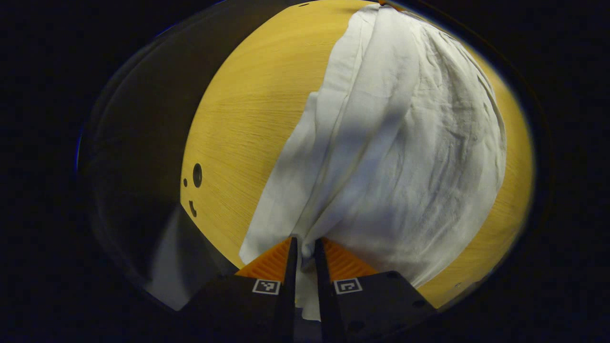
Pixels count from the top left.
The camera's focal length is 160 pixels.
How far back from the lens is the round yellow wooden table near (238,119)? Answer: roughly 22.0 cm
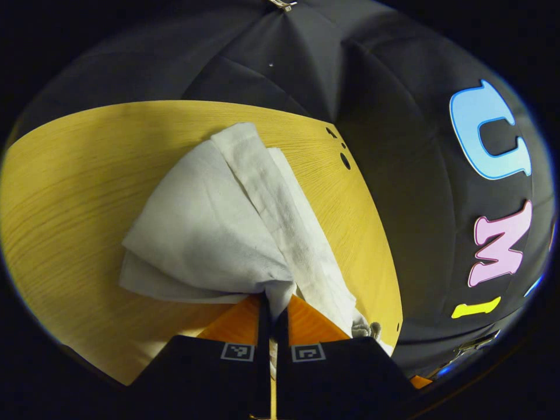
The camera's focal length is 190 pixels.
How far back from the lens is the white trousers near (217,221)? Answer: roughly 13.7 cm
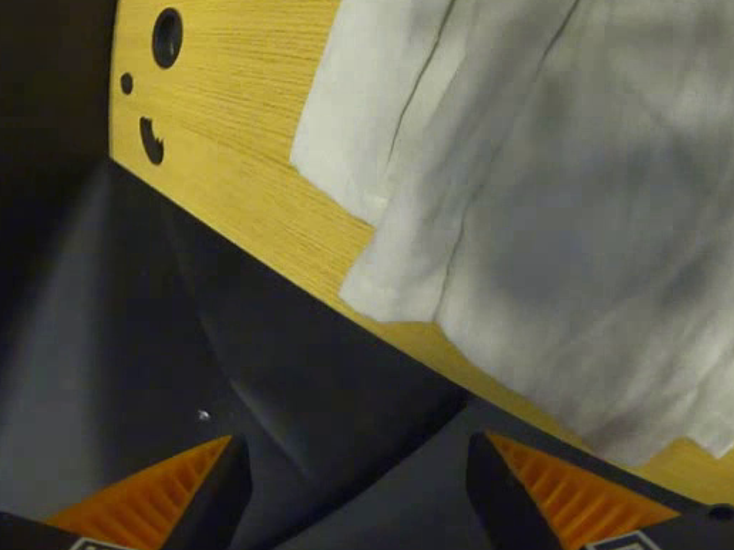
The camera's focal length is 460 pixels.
How far back from the lens is pixel (539,155)? Answer: roughly 14.5 cm
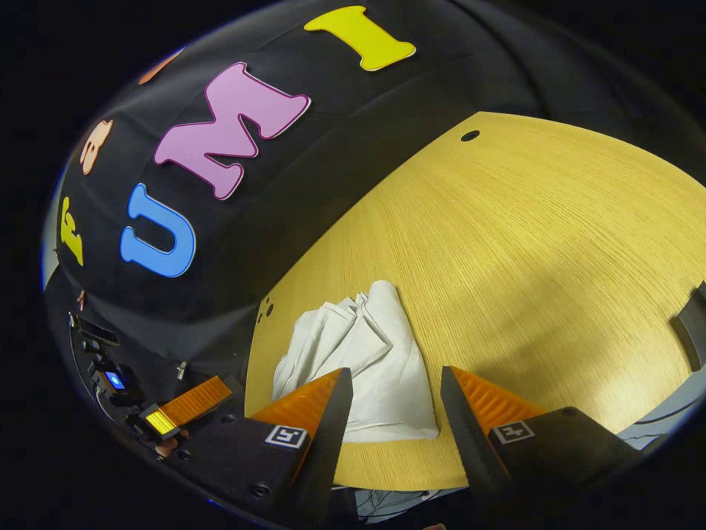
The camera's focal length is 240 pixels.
How far back from the lens is the trousers near (369,361)? Answer: roughly 25.3 cm
